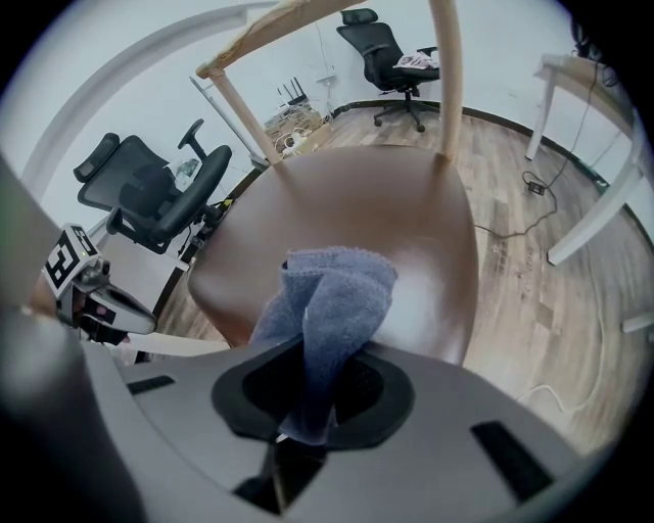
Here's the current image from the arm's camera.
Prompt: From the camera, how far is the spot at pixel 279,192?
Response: approx. 9.4 inches

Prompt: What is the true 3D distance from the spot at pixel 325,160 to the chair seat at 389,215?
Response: approx. 6.6 inches

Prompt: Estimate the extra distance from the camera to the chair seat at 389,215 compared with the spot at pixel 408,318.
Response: approx. 1.7 inches

